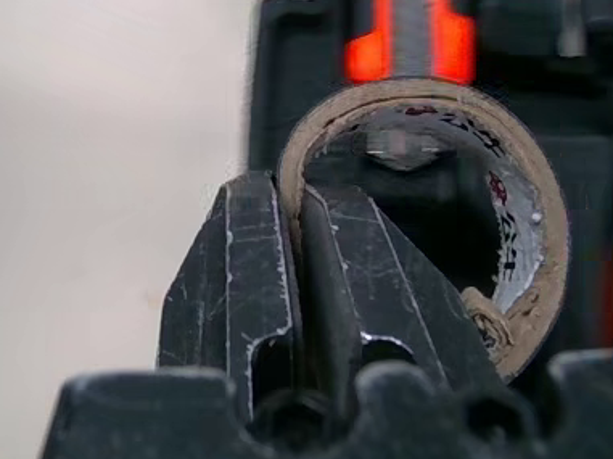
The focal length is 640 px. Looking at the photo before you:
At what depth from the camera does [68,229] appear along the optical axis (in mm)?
150

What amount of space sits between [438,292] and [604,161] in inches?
3.62

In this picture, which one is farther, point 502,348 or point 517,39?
point 517,39

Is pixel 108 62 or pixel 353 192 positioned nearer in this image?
pixel 353 192

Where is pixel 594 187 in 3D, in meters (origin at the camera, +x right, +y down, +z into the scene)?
(0.062, -0.009, 0.143)

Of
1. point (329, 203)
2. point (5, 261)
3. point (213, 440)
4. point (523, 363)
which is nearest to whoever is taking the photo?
point (213, 440)

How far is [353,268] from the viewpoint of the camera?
2.88 inches

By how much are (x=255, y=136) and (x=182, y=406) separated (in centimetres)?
8.7

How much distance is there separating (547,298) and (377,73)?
0.199ft

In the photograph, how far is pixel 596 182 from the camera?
0.144 meters

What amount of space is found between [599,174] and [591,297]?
28 mm

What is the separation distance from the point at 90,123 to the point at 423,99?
90 millimetres

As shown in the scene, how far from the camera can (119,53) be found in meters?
0.166

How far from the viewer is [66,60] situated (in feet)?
0.535

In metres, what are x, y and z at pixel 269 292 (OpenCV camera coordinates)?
(-0.004, 0.007, 0.070)

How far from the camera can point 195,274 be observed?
0.076 meters

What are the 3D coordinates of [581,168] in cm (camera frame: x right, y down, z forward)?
(6.0, -1.4, 14.5)

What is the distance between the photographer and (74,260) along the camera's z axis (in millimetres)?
148

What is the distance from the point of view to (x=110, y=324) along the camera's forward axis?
0.144m

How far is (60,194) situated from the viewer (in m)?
0.152

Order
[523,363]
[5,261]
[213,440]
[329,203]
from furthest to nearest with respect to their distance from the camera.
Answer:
1. [5,261]
2. [523,363]
3. [329,203]
4. [213,440]

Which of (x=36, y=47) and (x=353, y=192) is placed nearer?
(x=353, y=192)

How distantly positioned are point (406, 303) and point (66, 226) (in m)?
0.106
